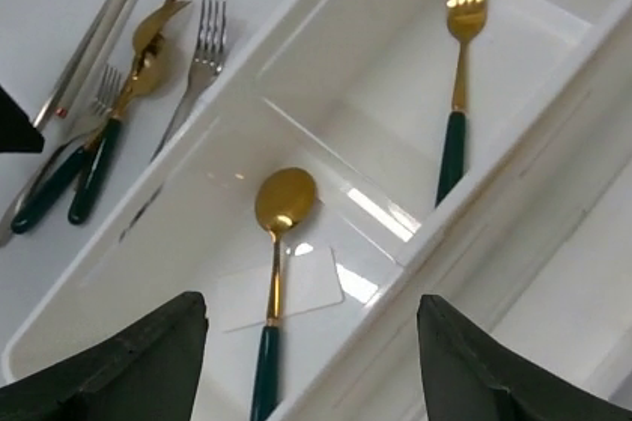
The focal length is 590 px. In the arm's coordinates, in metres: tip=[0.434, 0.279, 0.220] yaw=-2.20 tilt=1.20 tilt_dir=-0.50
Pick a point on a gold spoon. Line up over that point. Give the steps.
Gold spoon: pixel (286, 194)
Spot straight below the gripper: (435, 369)
Gap right in the image ~ -0.085 m
Gap up in the image ~ 0.108 m
Image right, in the arm's axes = (cos(yaw), sin(yaw)) = (cos(-2.20), sin(-2.20)) = (-0.589, -0.808)
Image up, in the arm's axes = (-sin(yaw), cos(yaw)) = (0.808, -0.589)
Move = gap right * image right + gap up * image up = -0.085 * (-0.589, -0.808) + 0.108 * (0.808, -0.589) = (0.137, 0.005) m
Target = tip + move = (0.434, 0.279) + (0.137, 0.005) = (0.571, 0.284) m
Length of the move = sqrt(0.137**2 + 0.005**2) = 0.137 m
Lined up before the move (within 0.02 m)? 0.137 >= 0.02, so no
